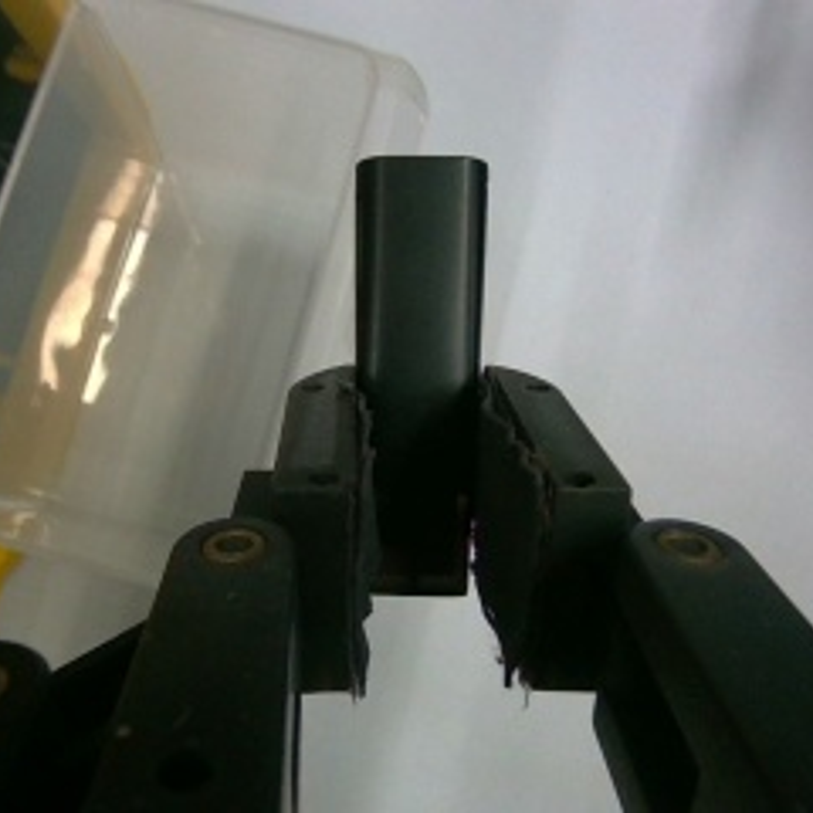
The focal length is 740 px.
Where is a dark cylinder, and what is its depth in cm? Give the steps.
Pixel: (421, 194)
Opposite edges: (421, 157), (421, 591)
Span in the image = 591 - 157 = 434 px
Actual span ≈ 5.4 cm
Depth = focal length · actual span / span in the image = 740 · 5.4 / 434 = 9.2 cm
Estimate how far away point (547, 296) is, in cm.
25.1
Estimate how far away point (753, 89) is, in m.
0.26
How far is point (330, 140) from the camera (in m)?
0.20
